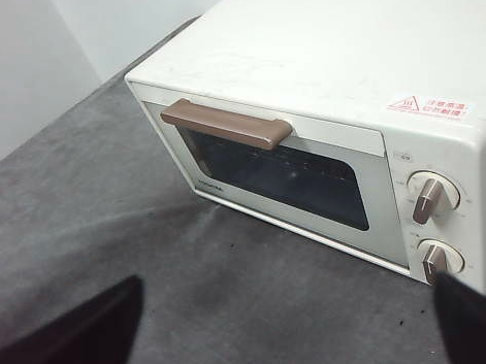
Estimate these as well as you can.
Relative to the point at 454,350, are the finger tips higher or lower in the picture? Higher
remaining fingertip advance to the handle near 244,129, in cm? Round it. ~26 cm
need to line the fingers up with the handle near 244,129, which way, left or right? Left
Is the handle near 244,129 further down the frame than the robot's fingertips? No
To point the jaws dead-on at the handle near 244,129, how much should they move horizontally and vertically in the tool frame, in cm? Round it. Left by 4 cm, down by 3 cm
